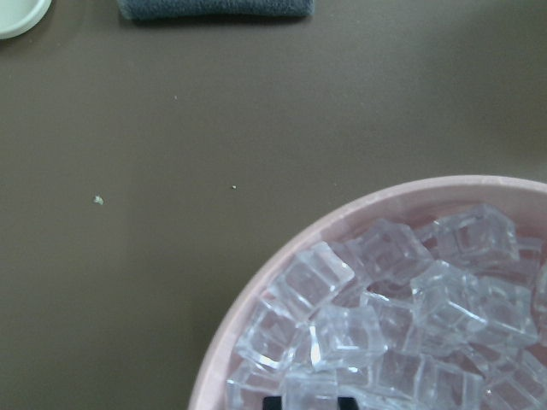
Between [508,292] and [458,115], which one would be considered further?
[458,115]

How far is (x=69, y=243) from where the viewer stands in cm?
24.4

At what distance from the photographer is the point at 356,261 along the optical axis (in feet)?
0.570

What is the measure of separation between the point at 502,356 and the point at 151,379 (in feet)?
0.613

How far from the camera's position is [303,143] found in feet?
0.796

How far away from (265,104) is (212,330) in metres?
0.141

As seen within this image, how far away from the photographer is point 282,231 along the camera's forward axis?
0.237 metres

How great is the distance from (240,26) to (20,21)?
5.42 inches

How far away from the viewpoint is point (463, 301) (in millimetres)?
173

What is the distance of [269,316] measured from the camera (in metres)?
0.161

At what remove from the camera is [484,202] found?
15.6cm

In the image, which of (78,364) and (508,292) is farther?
(78,364)

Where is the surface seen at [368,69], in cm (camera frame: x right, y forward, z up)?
(5.8, 24.5, 8.3)

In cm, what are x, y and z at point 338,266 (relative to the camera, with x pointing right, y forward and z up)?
(2.6, 16.2, -2.6)

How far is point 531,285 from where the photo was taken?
0.170 m

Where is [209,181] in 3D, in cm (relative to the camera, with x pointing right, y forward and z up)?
(-4.0, 24.3, 1.4)

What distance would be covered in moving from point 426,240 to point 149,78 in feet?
0.632

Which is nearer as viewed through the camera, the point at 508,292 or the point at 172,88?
the point at 508,292

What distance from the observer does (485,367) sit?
18.3 cm

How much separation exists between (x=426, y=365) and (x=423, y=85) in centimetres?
16.0

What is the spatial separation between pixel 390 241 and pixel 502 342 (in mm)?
69
